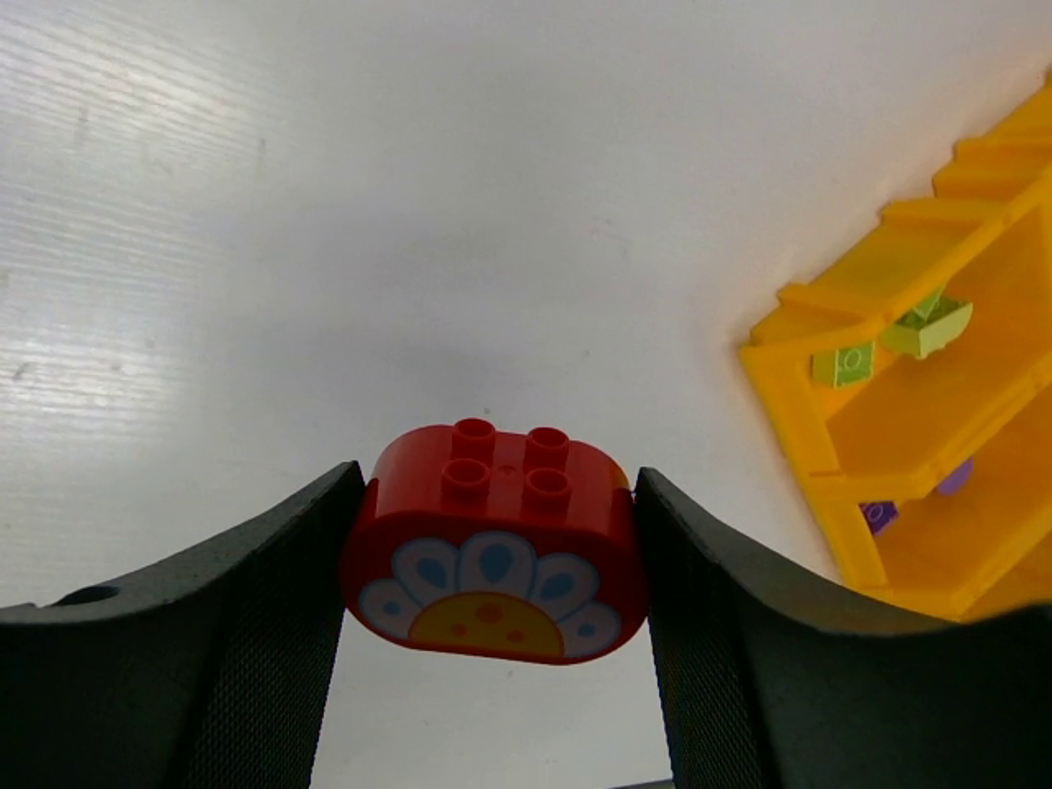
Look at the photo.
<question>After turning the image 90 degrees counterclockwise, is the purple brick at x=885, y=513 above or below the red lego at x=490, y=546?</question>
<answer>above</answer>
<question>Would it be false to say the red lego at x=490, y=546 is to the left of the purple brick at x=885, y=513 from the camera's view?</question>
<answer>no</answer>
